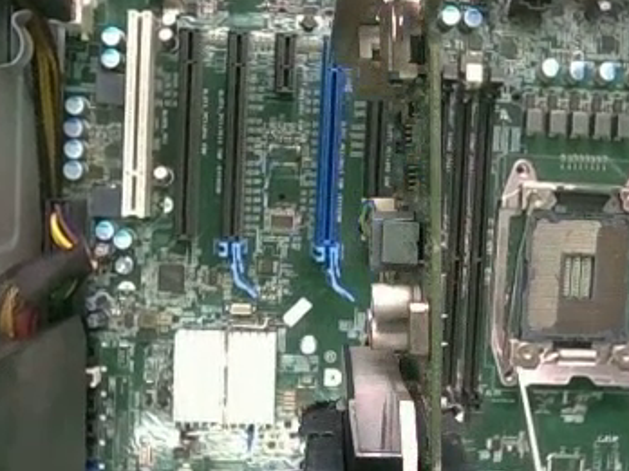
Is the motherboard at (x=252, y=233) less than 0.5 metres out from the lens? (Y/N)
Y

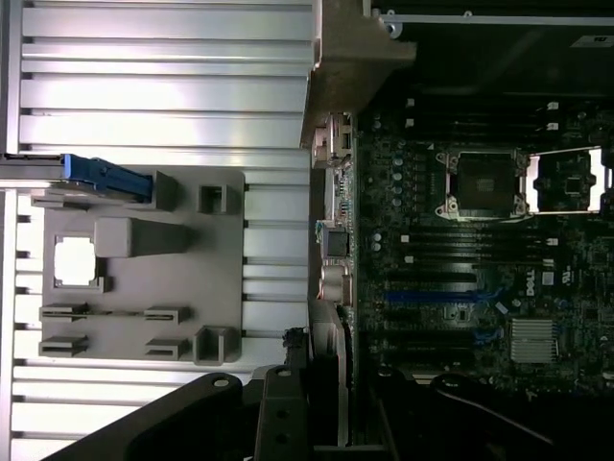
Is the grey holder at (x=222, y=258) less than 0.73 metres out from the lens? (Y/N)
Y

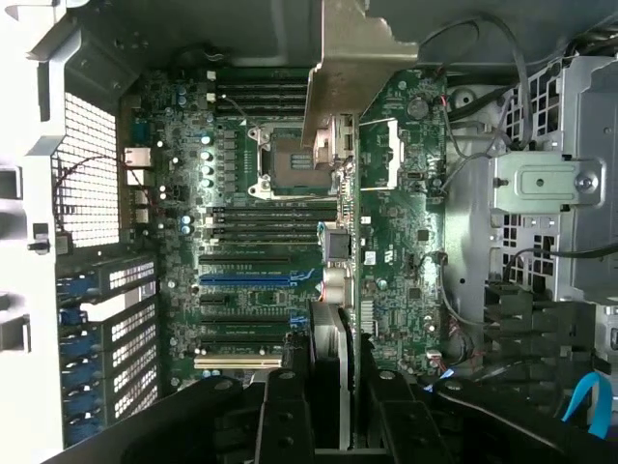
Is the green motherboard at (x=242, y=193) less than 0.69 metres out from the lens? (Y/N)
Y

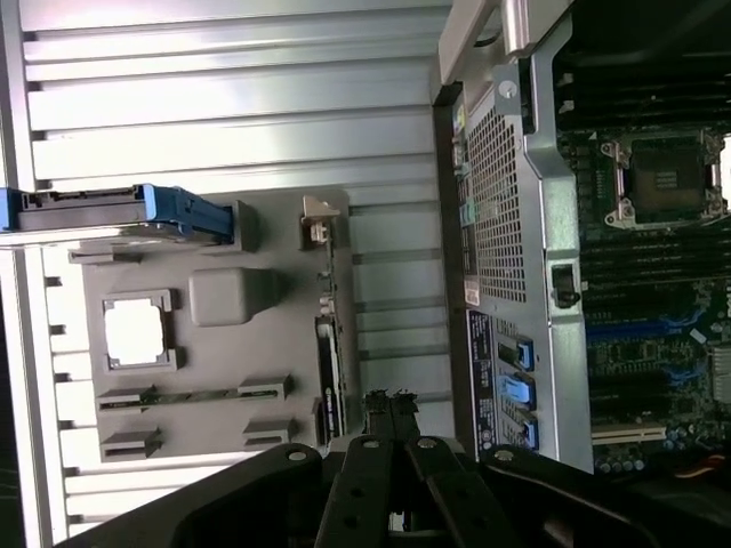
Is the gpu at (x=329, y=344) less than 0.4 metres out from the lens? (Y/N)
Y

